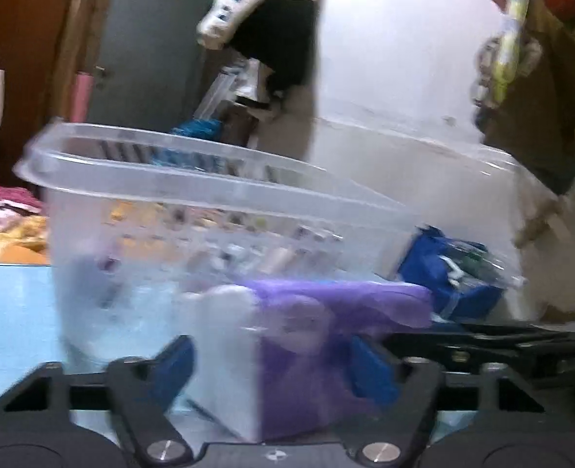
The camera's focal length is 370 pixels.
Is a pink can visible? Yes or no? No.
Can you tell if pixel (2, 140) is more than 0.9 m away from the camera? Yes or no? Yes.
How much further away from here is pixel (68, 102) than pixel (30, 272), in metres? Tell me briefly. About 1.82 m.
